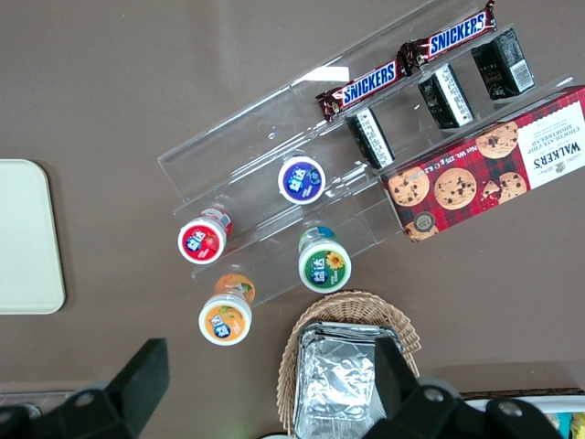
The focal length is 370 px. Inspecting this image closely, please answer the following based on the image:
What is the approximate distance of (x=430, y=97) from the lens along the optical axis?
0.441 m

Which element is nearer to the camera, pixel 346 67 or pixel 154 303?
pixel 346 67

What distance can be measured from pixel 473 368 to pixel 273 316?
0.370m

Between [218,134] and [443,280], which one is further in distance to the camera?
[443,280]

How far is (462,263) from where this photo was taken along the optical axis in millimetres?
607

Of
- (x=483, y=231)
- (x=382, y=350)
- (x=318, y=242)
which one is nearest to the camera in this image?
(x=382, y=350)

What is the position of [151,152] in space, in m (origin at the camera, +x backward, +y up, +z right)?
(-0.559, 0.099, -0.226)

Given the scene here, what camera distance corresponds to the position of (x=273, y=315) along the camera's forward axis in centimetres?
62.1

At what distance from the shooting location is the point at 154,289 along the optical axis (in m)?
0.609

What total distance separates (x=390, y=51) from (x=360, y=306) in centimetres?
39.7

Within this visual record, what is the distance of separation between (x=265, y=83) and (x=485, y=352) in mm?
592

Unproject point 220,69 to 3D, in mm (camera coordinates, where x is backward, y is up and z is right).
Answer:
(-539, 218, -115)

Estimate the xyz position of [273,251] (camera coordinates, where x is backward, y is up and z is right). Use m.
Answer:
(-0.579, -0.056, -0.039)

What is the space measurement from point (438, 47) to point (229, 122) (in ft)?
0.986

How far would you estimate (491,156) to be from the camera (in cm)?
37.9

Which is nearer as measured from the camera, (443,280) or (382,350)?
(382,350)

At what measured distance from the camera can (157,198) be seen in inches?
22.62

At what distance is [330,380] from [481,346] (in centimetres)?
28.3

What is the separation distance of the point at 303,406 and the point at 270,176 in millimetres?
362

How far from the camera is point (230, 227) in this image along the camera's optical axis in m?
0.529

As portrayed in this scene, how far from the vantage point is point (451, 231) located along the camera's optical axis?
59.4cm

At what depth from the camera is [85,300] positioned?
0.613 metres

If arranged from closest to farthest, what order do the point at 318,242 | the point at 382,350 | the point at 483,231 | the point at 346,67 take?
the point at 382,350 → the point at 318,242 → the point at 346,67 → the point at 483,231
